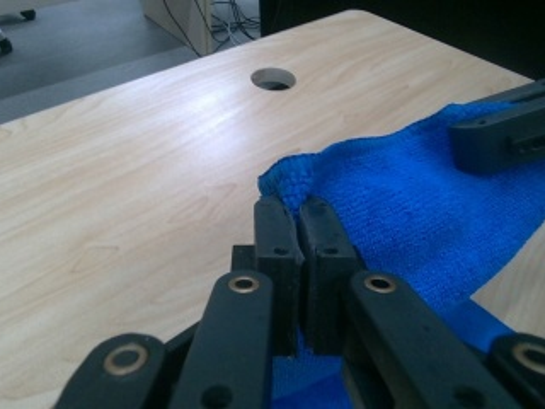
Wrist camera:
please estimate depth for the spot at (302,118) 35.9 cm
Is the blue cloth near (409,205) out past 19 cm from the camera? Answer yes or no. no
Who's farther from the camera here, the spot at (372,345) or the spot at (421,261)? the spot at (421,261)
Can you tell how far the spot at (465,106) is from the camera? 15.5 cm
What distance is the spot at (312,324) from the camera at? 8.0 cm
